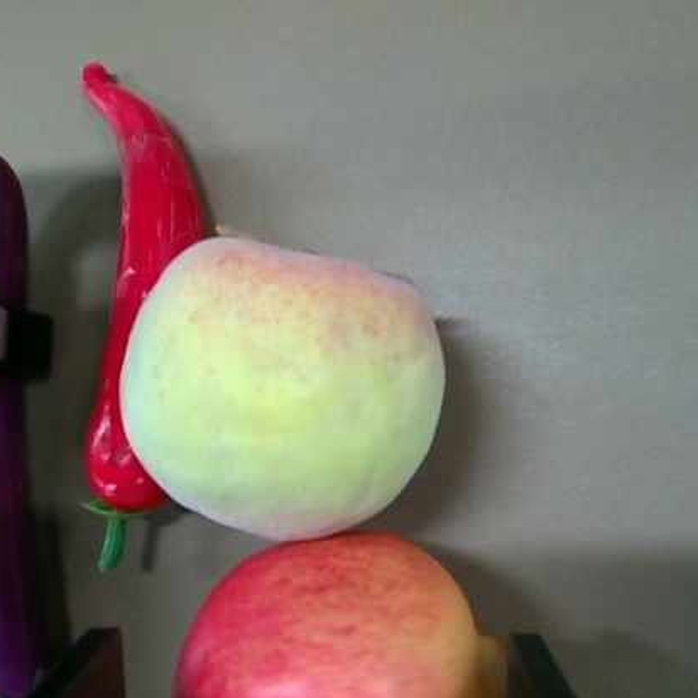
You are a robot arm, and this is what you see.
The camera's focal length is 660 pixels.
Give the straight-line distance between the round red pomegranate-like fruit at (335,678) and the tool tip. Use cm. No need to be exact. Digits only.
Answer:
3
